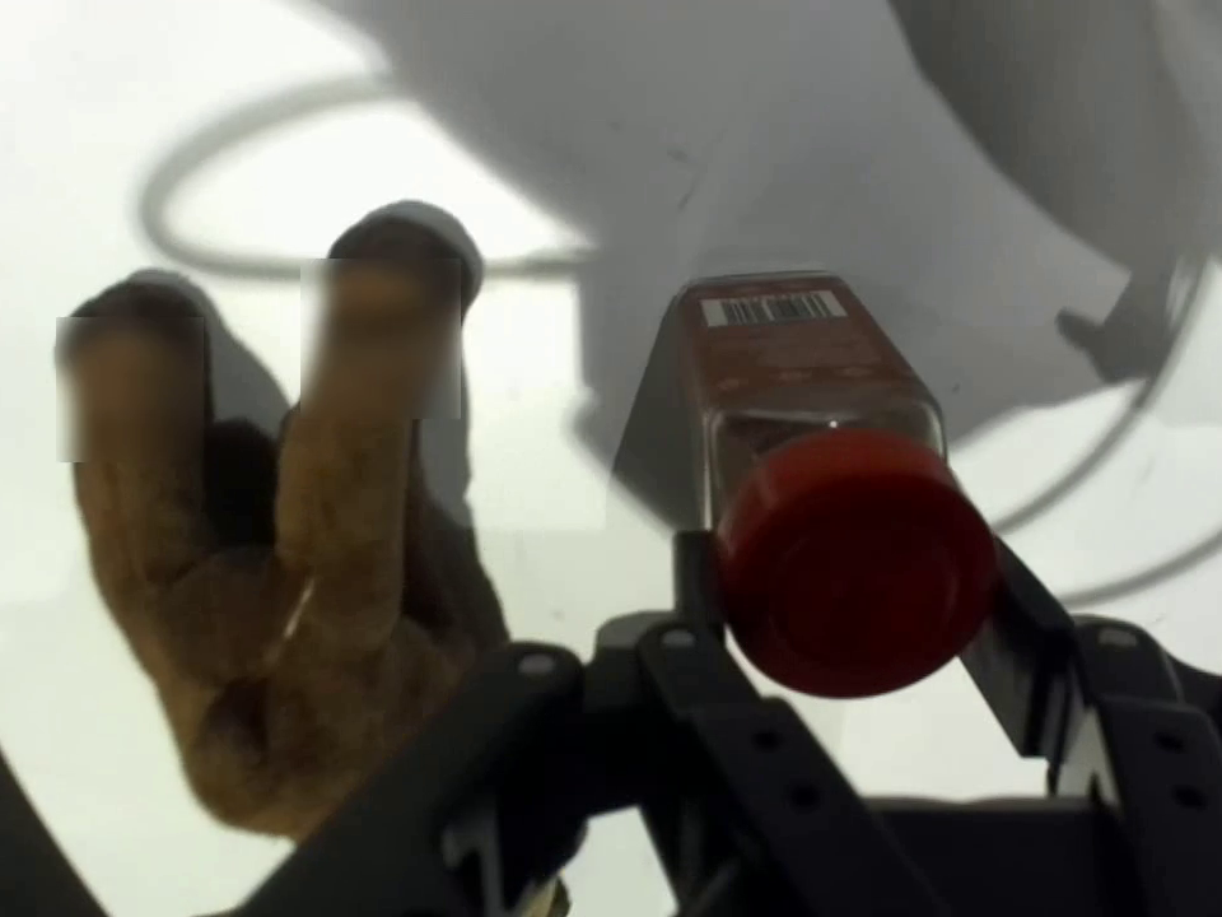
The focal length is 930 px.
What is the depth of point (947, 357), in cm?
24.6
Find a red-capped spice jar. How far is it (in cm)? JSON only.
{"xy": [856, 543], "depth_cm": 14.1}
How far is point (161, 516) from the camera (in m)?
0.189
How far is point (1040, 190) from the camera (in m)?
0.232
